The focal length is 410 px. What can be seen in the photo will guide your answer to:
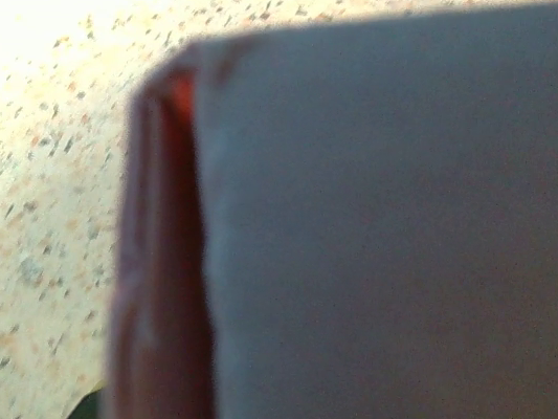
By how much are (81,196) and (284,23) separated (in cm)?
8.7

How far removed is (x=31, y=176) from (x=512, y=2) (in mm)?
168

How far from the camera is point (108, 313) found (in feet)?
0.37

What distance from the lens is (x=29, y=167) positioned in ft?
0.40

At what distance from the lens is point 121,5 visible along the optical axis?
0.449 ft

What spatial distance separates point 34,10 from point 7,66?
2.3 centimetres

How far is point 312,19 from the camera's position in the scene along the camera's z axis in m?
0.14

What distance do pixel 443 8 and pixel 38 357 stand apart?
16.5 cm

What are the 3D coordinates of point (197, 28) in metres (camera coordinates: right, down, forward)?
(-0.028, -0.061, 0.135)

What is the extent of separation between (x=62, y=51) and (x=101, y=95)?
0.076 ft

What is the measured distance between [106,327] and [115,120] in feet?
0.20

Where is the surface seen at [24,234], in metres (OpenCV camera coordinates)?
(-0.076, 0.007, 0.117)

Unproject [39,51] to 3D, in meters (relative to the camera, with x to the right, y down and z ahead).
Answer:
(-0.082, -0.054, 0.132)

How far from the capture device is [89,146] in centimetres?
12.4

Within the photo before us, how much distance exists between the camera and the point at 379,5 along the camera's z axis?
0.450 ft

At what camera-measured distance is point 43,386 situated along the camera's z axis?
0.11 meters

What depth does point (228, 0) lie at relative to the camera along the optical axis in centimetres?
13.8

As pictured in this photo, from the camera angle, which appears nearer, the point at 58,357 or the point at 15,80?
the point at 58,357

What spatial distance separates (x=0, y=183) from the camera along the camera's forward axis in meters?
0.12

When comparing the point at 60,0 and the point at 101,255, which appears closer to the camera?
the point at 101,255
